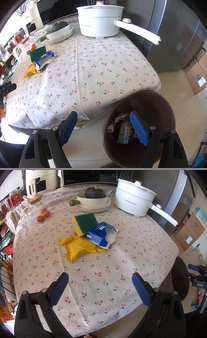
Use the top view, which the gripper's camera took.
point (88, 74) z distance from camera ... 0.222 meters.
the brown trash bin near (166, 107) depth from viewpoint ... 0.211 meters.
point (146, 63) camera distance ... 0.249 meters.
